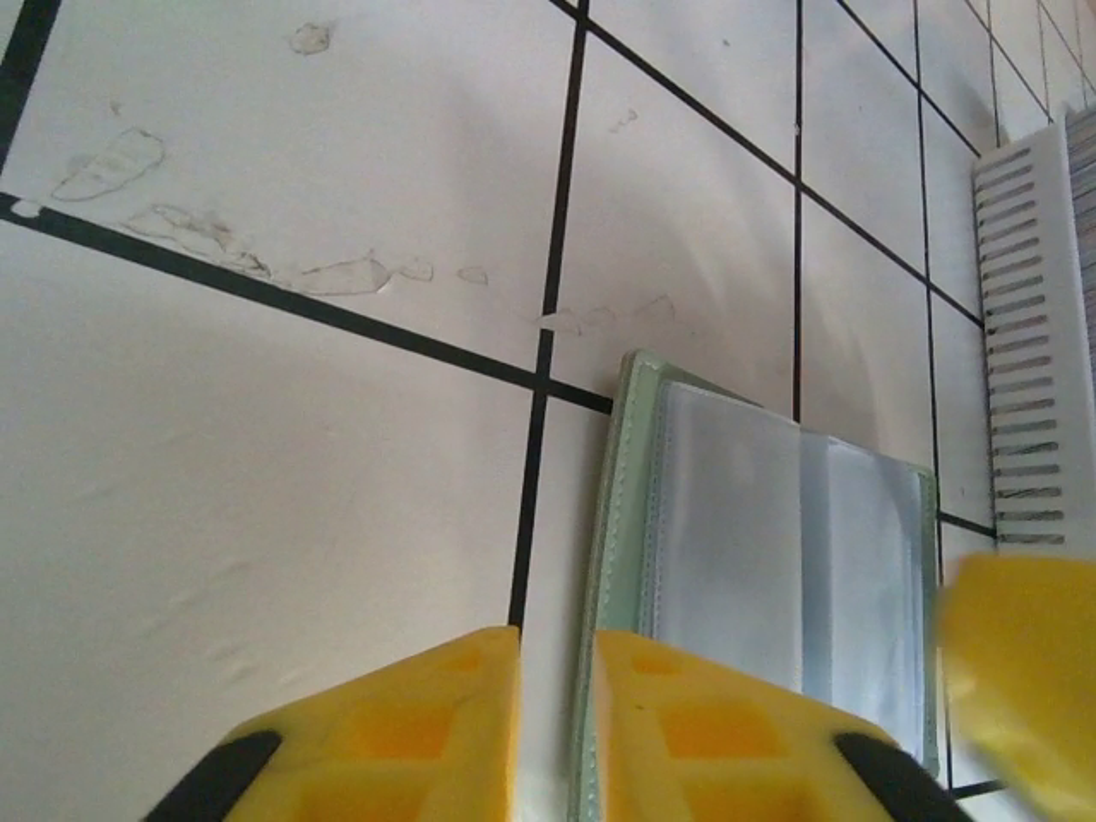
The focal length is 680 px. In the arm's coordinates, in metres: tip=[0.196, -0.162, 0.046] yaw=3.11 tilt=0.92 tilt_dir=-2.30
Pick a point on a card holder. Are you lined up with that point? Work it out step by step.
Card holder: at (771, 548)
Spot straight below the gripper: (415, 634)
Gap right in the image ≈ 0.096 m
Gap up in the image ≈ 0.015 m
Image right, in the arm's axes = (cos(yaw), sin(yaw)) = (cos(3.11), sin(3.11)) = (-1.000, 0.032)
Image up, in the arm's axes = (-sin(yaw), cos(yaw)) = (-0.032, -1.000)
Move = gap right * image right + gap up * image up = 0.096 * (-1.000, 0.032) + 0.015 * (-0.032, -1.000) = (-0.096, -0.012) m
Target = tip + move = (0.196, -0.162) + (-0.096, -0.012) = (0.100, -0.174) m
Length of the move = sqrt((-0.096)^2 + (-0.012)^2) = 0.097 m
Lined up (within 0.02 m)? 0.097 >= 0.02, so no
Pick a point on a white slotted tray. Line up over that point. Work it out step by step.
White slotted tray: at (1028, 326)
Spot straight below the gripper: (415, 634)
Gap right in the image ≈ 0.290 m
Gap up in the image ≈ 0.112 m
Image right, in the arm's axes = (cos(yaw), sin(yaw)) = (cos(3.11), sin(3.11)) = (-1.000, 0.032)
Image up, in the arm's axes = (-sin(yaw), cos(yaw)) = (-0.032, -1.000)
Move = gap right * image right + gap up * image up = 0.290 * (-1.000, 0.032) + 0.112 * (-0.032, -1.000) = (-0.294, -0.103) m
Target = tip + move = (0.196, -0.162) + (-0.294, -0.103) = (-0.098, -0.265) m
Length of the move = sqrt((-0.294)^2 + (-0.103)^2) = 0.312 m
Lined up already (within 0.02 m)? 0.312 >= 0.02, so no
